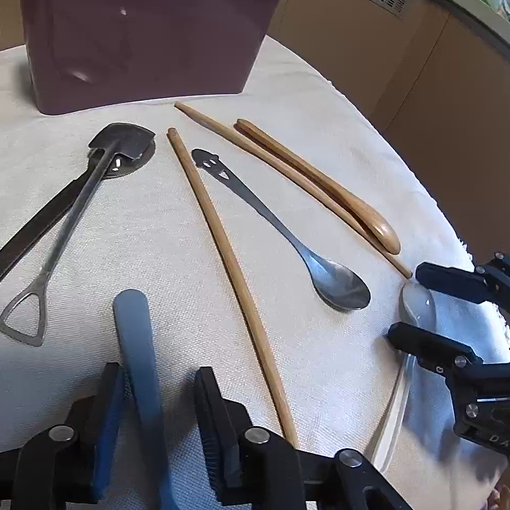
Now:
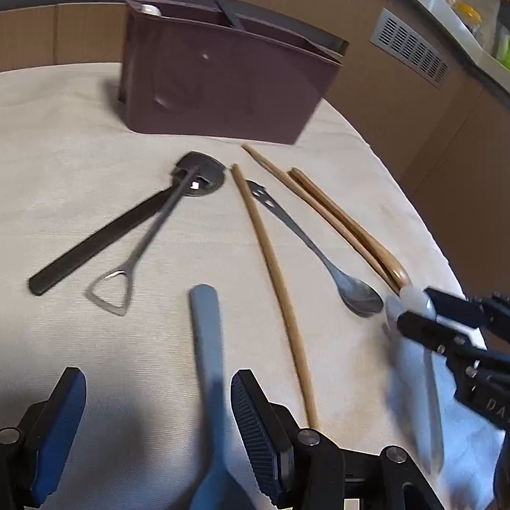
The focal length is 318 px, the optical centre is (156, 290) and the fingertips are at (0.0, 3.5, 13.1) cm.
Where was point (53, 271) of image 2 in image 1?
out of view
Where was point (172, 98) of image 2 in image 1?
[87, 68]
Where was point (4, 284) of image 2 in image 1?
out of view
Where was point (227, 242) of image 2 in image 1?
[161, 227]
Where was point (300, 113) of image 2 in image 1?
[243, 56]
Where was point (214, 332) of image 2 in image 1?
[144, 351]
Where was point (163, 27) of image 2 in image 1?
out of view
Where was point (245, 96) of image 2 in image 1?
[175, 48]
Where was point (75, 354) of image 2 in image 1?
out of view
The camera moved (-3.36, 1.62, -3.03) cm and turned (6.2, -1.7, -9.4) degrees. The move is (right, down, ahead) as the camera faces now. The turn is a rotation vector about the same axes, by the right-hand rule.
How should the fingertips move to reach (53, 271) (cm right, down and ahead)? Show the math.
Match in image 1: out of view, so can't triangulate
Depth: about 16.0 cm
Right of the camera: about -5.4 cm
Down from the camera: about -1.0 cm
Offset = (right, down, depth) - fingertips = (-5.4, -1.0, 16.0) - (0.0, 3.5, 13.1) = (-5.4, -4.5, 2.9) cm
Between the fingers? no
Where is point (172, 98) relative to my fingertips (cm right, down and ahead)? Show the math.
Match in image 1: (87, 68)
Lens distortion: too large to triangulate
Depth: about 21.5 cm
Right of the camera: about 1.3 cm
Down from the camera: about -14.9 cm
Offset = (right, down, depth) - fingertips = (1.3, -14.9, 21.5) - (0.0, 3.5, 13.1) = (1.3, -18.4, 8.4) cm
Between the fingers? no
